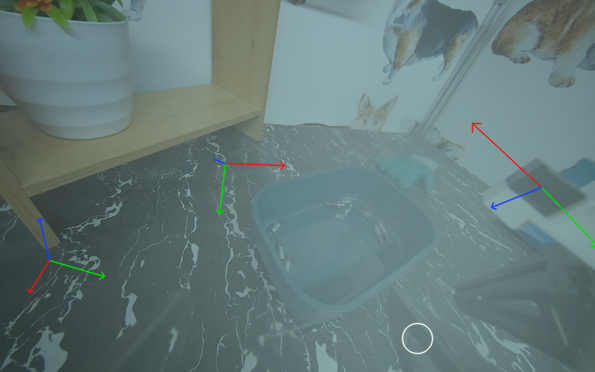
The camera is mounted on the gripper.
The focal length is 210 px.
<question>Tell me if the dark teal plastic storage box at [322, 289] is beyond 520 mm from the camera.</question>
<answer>no</answer>
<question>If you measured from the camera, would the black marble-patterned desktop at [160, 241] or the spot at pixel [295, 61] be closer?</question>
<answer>the black marble-patterned desktop at [160, 241]</answer>
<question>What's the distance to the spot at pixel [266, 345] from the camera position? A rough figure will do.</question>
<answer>about 204 mm</answer>
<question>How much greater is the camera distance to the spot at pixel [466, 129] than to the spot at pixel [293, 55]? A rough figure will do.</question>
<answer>about 191 mm</answer>
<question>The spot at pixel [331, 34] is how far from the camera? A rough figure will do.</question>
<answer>about 505 mm</answer>
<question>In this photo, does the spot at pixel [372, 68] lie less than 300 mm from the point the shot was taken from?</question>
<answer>no</answer>
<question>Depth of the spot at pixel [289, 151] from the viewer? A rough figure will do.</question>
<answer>about 481 mm</answer>
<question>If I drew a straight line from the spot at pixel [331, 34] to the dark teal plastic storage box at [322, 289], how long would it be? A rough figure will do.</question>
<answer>about 526 mm</answer>
